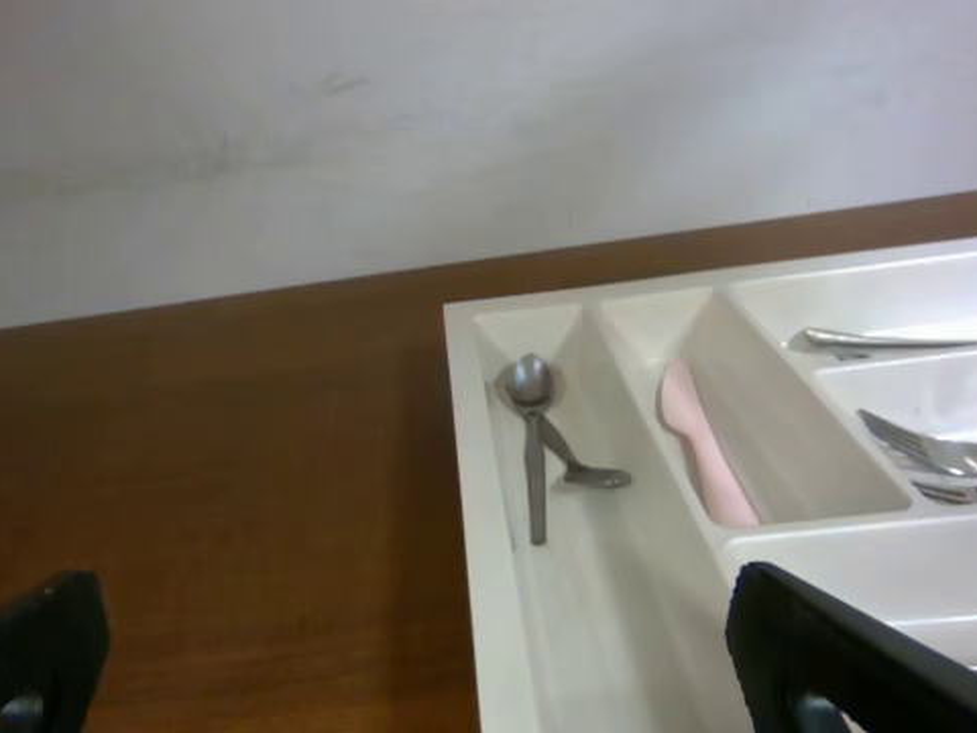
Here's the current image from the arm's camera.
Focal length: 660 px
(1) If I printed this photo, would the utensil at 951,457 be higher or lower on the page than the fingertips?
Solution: higher
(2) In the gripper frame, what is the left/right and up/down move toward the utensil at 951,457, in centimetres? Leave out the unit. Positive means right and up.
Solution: [26.9, -11.4]
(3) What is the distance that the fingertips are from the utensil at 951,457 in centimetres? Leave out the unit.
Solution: 35.9
